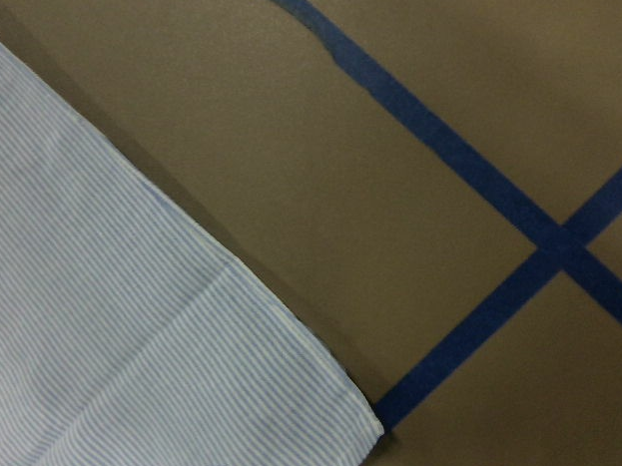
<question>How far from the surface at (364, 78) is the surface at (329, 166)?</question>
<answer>Looks like 34 millimeters.</answer>
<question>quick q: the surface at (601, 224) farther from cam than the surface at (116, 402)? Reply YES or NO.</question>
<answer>NO</answer>
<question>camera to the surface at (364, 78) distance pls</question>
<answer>168 millimeters.</answer>
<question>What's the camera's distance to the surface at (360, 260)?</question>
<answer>Looks like 166 millimeters.</answer>
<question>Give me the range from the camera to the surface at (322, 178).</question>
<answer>Roughly 170 millimeters.</answer>
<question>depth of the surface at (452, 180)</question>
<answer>Close to 160 millimeters.</answer>
